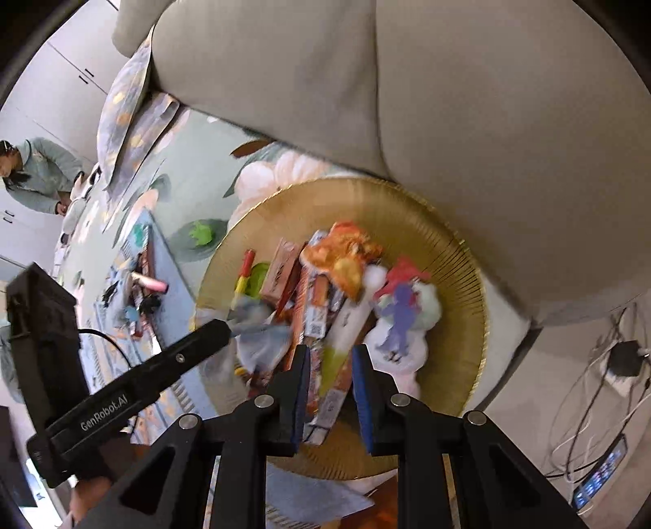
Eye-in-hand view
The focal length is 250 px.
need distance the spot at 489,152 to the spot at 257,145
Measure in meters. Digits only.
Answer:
0.355
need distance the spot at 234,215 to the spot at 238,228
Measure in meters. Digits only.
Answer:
0.112
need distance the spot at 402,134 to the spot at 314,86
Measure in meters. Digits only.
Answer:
0.103
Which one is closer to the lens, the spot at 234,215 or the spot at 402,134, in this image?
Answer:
spot at 402,134
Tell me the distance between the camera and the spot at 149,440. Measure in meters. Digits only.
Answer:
0.292
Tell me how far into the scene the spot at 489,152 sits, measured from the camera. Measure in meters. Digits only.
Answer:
0.112
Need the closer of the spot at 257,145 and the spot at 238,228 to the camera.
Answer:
spot at 238,228
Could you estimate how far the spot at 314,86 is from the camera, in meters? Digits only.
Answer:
0.185
